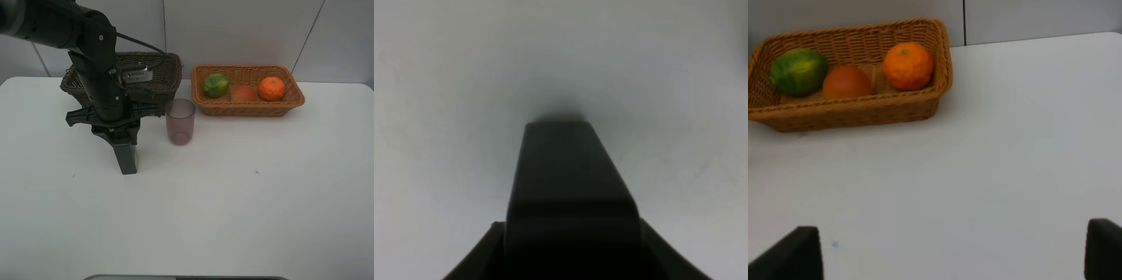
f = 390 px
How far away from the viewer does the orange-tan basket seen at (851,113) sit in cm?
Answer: 53.3 cm.
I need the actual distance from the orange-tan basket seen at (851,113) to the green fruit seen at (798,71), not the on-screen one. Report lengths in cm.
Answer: 11.3 cm.
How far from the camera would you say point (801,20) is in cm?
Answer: 65.2 cm.
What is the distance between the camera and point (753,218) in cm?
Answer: 47.4 cm.
